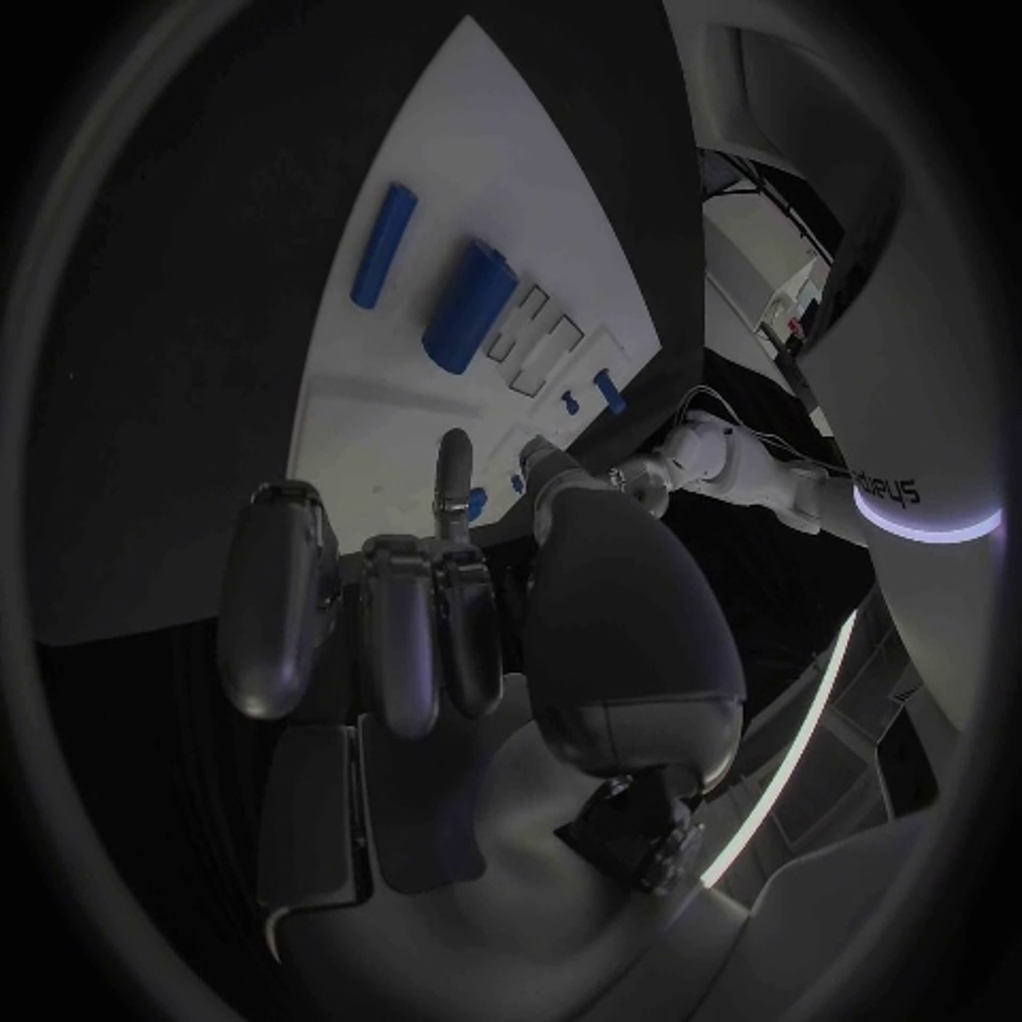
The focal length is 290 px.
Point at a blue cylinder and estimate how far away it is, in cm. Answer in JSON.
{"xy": [484, 282], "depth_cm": 12.9}
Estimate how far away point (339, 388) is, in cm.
15.0
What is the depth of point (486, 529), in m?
0.534
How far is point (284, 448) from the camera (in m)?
0.165
